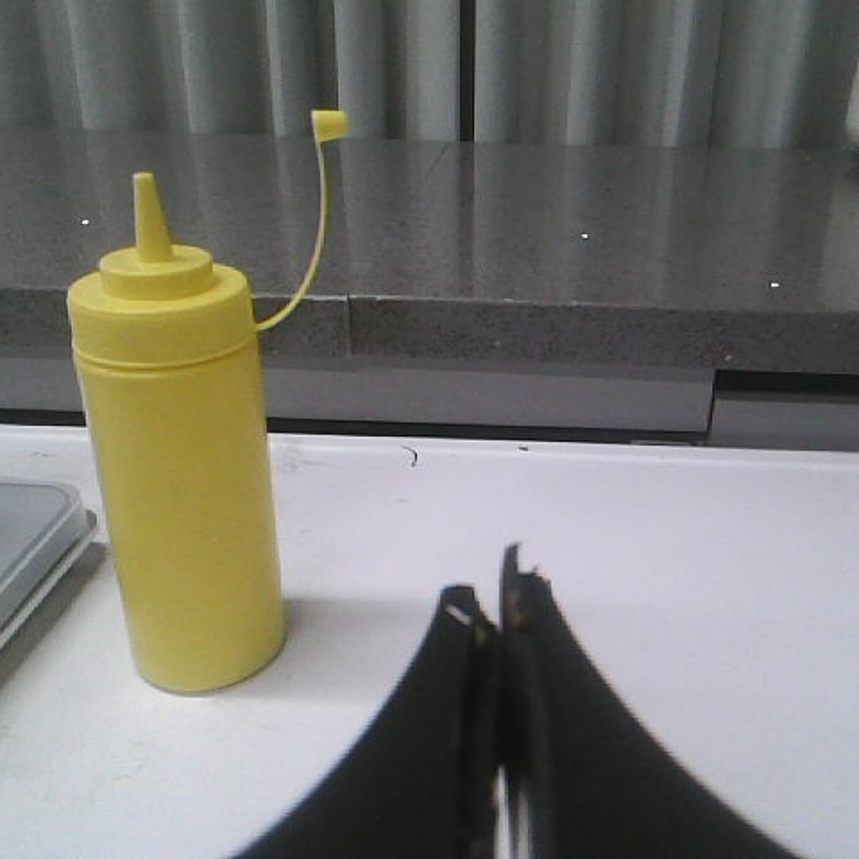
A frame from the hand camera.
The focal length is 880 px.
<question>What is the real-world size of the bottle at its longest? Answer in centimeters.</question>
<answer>That's around 20.0 cm.</answer>
